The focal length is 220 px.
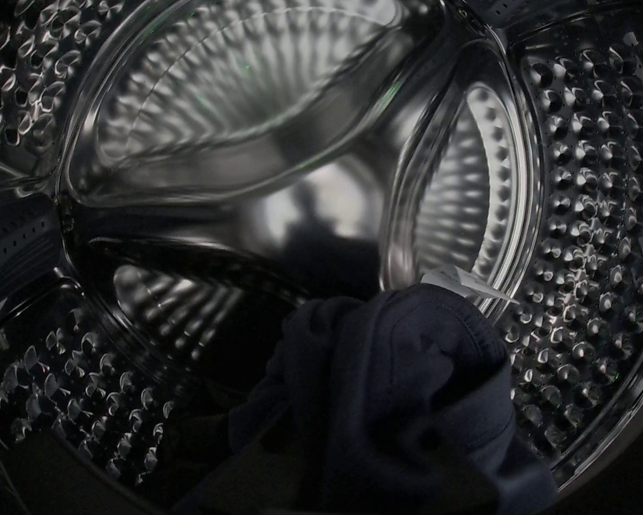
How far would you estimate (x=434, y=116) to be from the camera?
13.7 cm

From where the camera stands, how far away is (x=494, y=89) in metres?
0.14

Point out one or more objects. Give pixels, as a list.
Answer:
- steel drum [607,188]
- bunched cloth [414,382]

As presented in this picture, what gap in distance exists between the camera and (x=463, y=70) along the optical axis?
128 mm

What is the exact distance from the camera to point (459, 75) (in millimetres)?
130

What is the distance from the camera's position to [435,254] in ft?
0.59

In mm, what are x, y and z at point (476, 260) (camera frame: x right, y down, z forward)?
(165, 4, 199)

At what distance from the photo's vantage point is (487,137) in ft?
0.54

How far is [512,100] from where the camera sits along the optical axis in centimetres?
14.4

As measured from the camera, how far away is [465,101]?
14.4 centimetres
